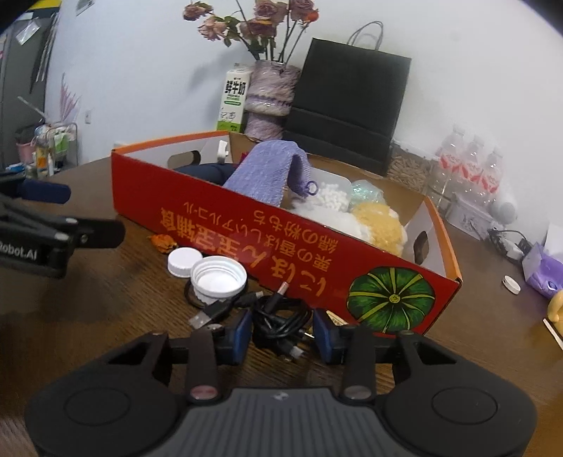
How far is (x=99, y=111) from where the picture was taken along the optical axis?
3.363 feet

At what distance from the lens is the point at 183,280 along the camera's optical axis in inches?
7.52

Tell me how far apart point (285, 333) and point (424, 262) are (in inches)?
6.06

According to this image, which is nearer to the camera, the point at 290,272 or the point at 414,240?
the point at 290,272

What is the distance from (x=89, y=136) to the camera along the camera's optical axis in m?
1.149

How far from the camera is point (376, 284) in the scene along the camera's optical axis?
0.160 meters

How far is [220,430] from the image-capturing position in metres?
0.043

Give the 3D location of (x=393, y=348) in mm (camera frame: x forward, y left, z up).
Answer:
(86, -41, -35)

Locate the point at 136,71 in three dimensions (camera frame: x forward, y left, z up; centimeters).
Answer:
(82.0, 65.1, 81.9)

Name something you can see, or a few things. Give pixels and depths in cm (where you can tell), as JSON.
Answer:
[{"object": "red cardboard box", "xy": [267, 243], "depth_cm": 17.8}, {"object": "USB plug", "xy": [201, 320]}]

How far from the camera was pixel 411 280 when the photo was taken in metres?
0.148

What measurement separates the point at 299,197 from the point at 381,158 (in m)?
0.378

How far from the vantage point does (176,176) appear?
7.21 inches

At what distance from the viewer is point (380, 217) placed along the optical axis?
0.742 feet

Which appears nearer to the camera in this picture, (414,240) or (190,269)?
(190,269)

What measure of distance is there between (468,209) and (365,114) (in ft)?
1.022

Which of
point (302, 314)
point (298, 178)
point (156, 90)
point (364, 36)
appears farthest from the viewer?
point (156, 90)

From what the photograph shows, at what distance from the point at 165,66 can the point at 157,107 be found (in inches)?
7.01
